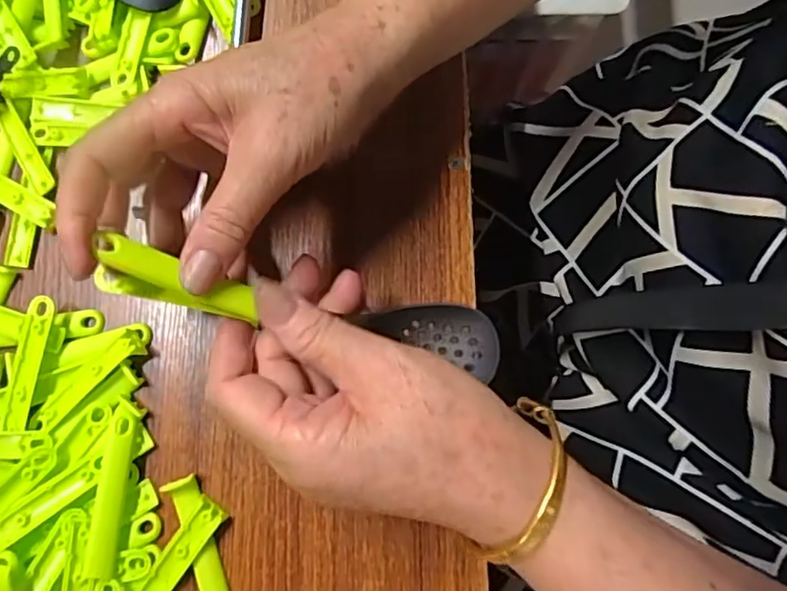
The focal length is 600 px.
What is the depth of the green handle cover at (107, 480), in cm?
30.0
